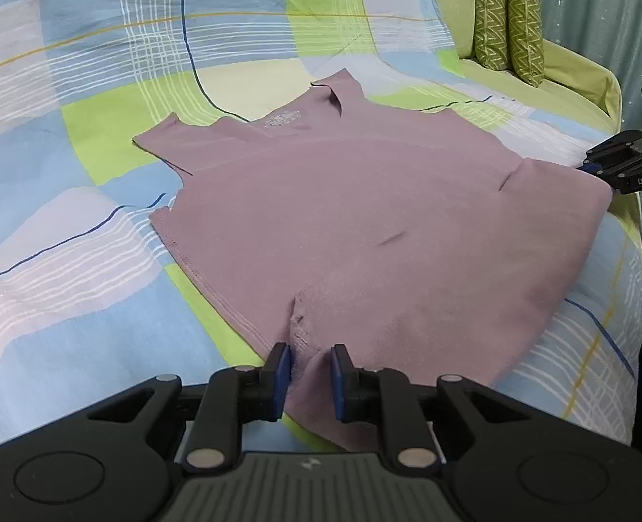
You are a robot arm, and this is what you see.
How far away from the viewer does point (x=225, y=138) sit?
31.2 centimetres from the camera.
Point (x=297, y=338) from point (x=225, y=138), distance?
Best guess: 22.6 centimetres.
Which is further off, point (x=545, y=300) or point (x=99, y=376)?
My answer is point (x=545, y=300).
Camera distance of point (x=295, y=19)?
Approximately 45.9 centimetres.
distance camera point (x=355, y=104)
The camera is 38.4 centimetres from point (x=355, y=104).
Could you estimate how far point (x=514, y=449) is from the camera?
It's 5.7 centimetres away.
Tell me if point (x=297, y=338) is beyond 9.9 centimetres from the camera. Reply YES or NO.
YES
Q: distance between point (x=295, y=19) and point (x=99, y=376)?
It comes to 53.1 centimetres.
